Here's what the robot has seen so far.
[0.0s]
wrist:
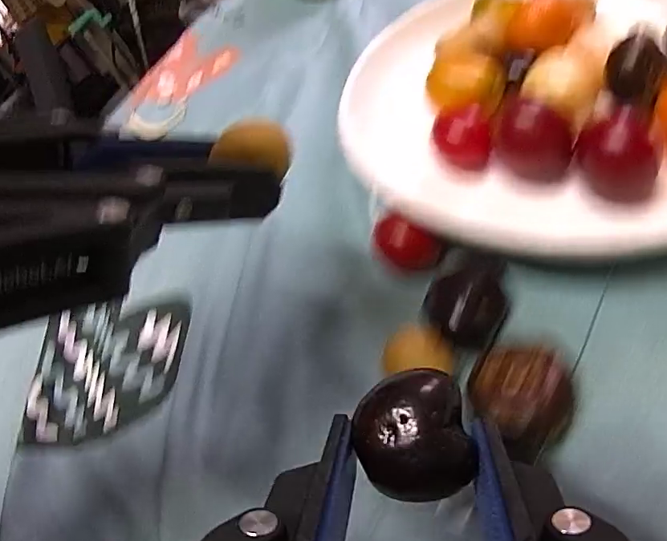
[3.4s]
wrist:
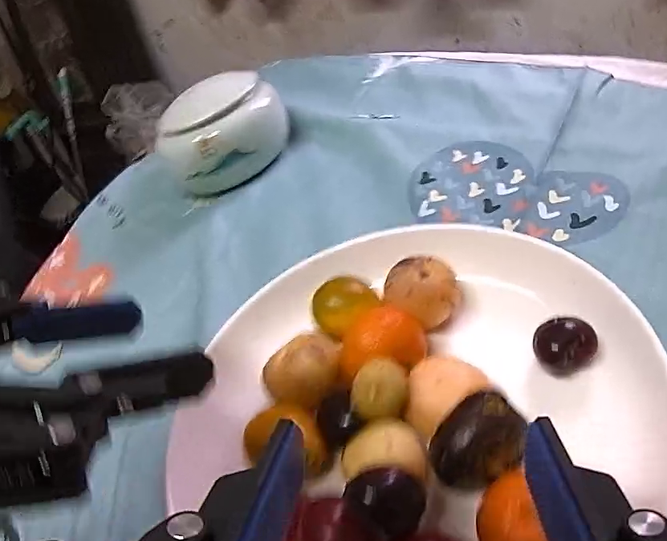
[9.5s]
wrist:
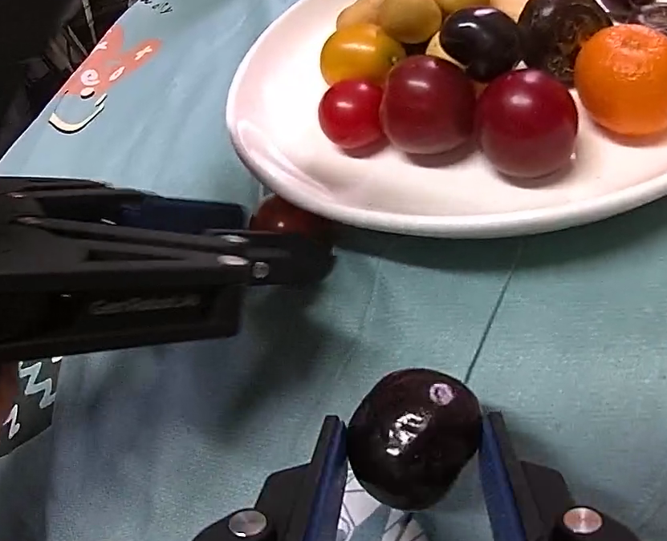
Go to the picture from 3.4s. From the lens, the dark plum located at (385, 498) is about one hundred sixty-nine millimetres away.
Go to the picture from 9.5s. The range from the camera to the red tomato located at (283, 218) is one hundred eighty-eight millimetres.
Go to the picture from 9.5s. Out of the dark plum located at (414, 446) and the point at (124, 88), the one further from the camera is the point at (124, 88).
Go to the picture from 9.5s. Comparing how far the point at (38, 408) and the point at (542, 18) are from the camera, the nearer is the point at (542, 18).
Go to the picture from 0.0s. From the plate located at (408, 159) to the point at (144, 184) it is one hundred seventy millimetres.
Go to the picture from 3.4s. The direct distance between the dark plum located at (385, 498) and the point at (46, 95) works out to one thousand nine hundred seventy-eight millimetres.
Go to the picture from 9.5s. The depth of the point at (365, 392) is one hundred fifty-nine millimetres.
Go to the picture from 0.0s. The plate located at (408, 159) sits two hundred fifty millimetres from the camera.
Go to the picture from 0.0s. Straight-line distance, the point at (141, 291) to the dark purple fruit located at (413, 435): two hundred forty millimetres.
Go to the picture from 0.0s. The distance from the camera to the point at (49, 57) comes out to one thousand six hundred sixty-one millimetres.
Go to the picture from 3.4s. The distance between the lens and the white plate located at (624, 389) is one hundred ninety-eight millimetres.
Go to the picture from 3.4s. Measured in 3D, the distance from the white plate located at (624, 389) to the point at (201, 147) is three hundred eighty-five millimetres.
